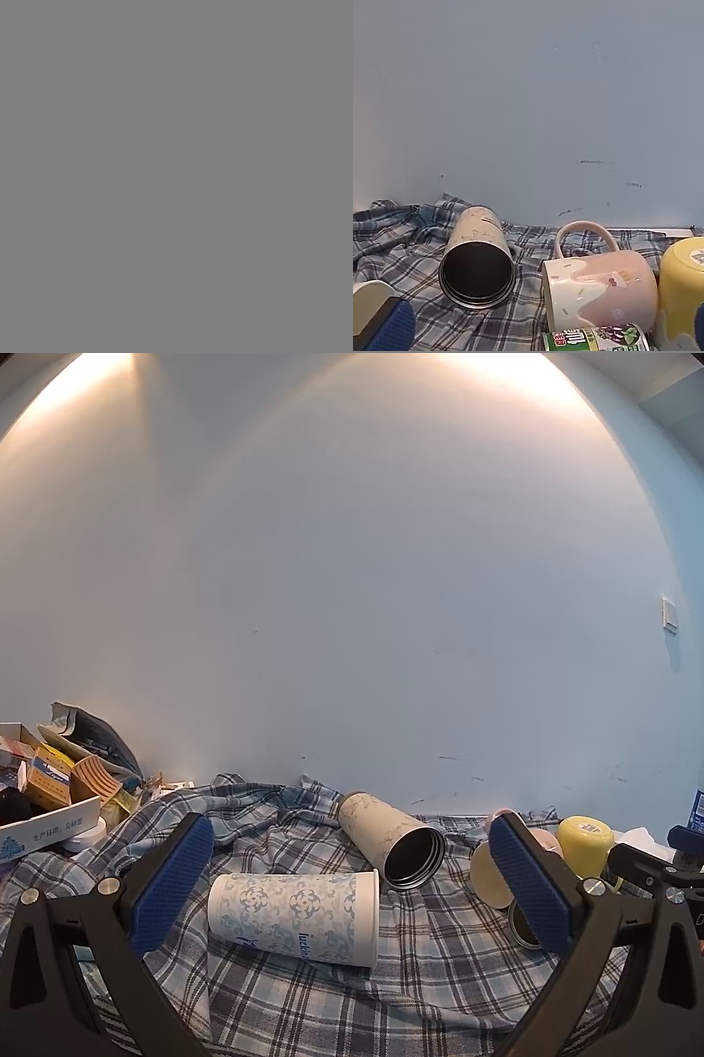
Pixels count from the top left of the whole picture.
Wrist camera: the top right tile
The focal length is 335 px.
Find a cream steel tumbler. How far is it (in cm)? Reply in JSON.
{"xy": [476, 265], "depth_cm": 38.0}
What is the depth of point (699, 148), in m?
0.50
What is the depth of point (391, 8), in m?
0.48
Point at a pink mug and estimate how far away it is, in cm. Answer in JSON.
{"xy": [600, 289], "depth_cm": 26.4}
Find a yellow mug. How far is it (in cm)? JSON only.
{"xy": [703, 292], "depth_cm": 23.7}
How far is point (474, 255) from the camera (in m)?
0.38
